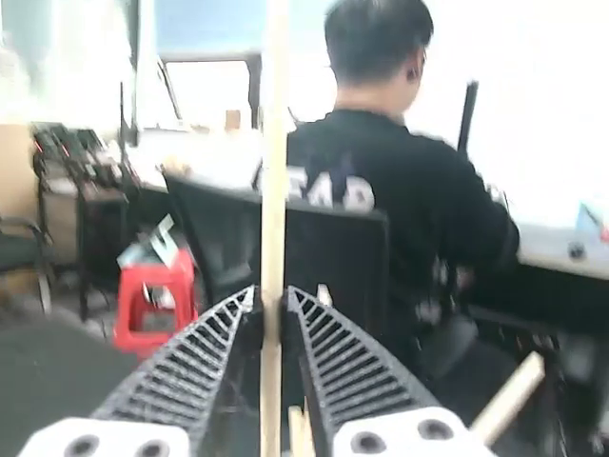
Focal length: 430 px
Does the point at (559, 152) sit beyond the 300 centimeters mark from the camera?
No
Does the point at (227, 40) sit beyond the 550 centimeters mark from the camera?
No
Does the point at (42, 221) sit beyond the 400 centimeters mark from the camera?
No
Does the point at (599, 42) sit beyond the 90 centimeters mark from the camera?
Yes
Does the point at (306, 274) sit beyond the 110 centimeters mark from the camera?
No
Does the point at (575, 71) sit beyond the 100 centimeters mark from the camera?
Yes
